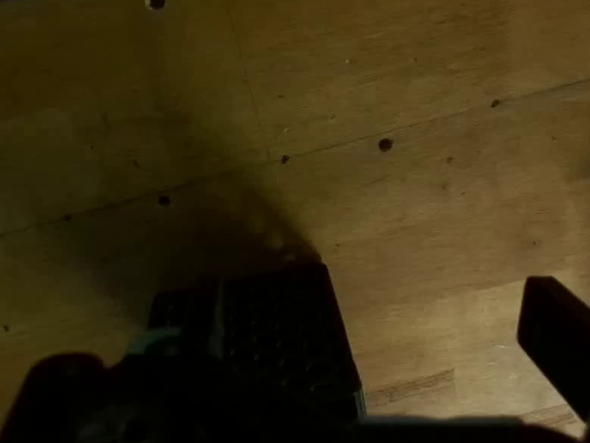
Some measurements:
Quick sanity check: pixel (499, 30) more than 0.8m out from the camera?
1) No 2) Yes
1
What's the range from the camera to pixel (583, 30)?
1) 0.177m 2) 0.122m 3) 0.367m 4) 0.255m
3
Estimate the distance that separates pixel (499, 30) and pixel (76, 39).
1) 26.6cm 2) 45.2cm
1
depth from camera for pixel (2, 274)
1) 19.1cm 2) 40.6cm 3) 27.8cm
2
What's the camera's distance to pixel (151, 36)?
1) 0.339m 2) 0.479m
1
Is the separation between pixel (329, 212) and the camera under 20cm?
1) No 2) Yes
1
